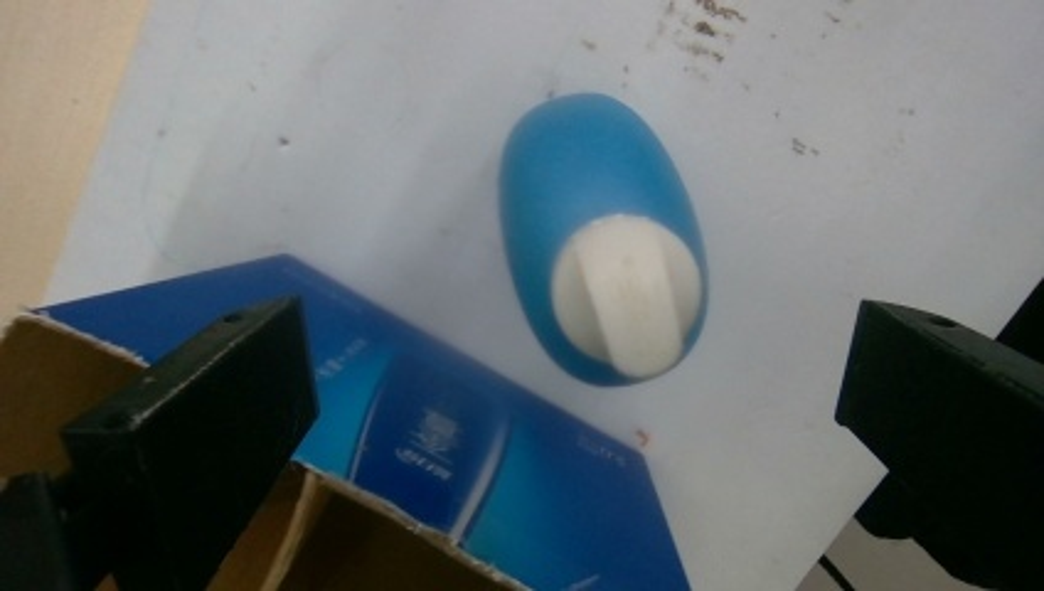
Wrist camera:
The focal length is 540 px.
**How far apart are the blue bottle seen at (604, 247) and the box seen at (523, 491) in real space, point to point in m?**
The distance of the blue bottle seen at (604, 247) from the box seen at (523, 491) is about 0.133 metres.

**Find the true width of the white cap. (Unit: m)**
The width across the white cap works out to 0.032 metres.

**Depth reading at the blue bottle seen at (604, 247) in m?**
The blue bottle seen at (604, 247) lies at roughly 0.114 metres from the camera.

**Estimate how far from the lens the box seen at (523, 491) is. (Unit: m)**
Judging by eye, the box seen at (523, 491) is 0.212 metres from the camera.

